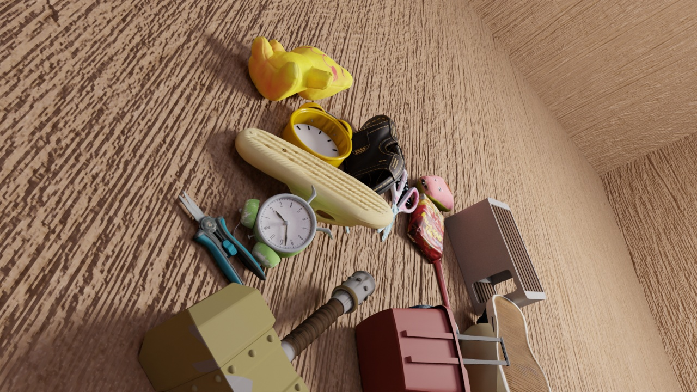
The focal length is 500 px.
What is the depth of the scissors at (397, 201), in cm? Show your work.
Edge pixels: (406, 170), (382, 241)
Actual size parallel to the image plane ≈ 14.2 cm
Size in the image = √((406 − 382)² + (241 − 170)²) = 75 px
Depth = focal length × actual size ÷ size in the image = 500 × 14.2 ÷ 75 = 94.7 cm
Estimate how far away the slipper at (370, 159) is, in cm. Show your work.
Edge pixels: (392, 120), (354, 178)
Actual size parallel to the image plane ≈ 12.4 cm
Size in the image = √((392 − 354)² + (178 − 120)²) = 69 px
Depth = focal length × actual size ÷ size in the image = 500 × 12.4 ÷ 69 = 89.9 cm
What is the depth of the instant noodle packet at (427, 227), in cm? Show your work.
Edge pixels: (420, 193), (432, 262)
Actual size parallel to the image plane ≈ 14.2 cm
Size in the image = √((432 − 420)² + (262 − 193)²) = 70 px
Depth = focal length × actual size ÷ size in the image = 500 × 14.2 ÷ 70 = 101.4 cm
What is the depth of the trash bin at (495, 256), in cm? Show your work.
Edge pixels: (484, 199), (521, 307)
Actual size parallel to the image plane ≈ 25.3 cm
Size in the image = √((521 − 484)² + (307 − 199)²) = 114 px
Depth = focal length × actual size ÷ size in the image = 500 × 25.3 ÷ 114 = 111.0 cm
